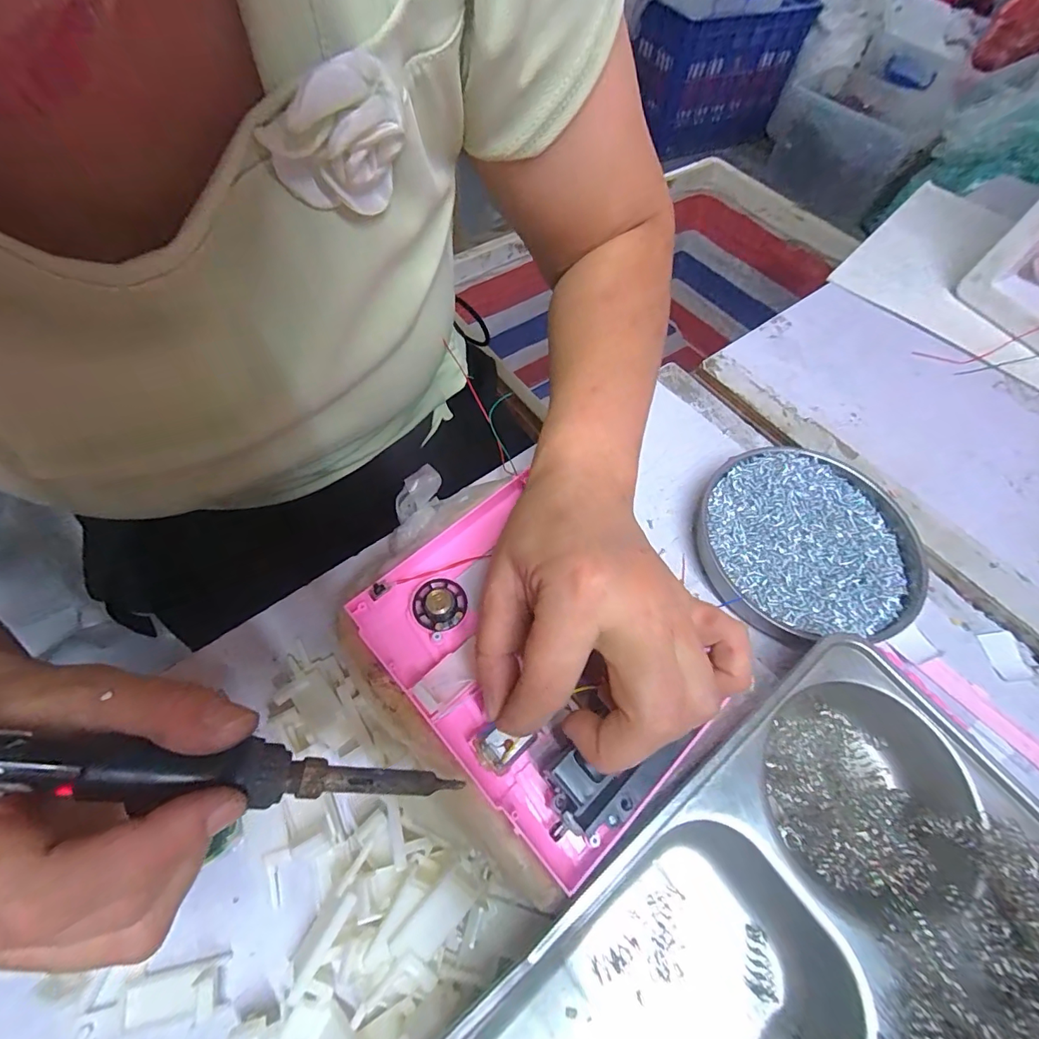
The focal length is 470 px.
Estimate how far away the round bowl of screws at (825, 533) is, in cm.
30.6
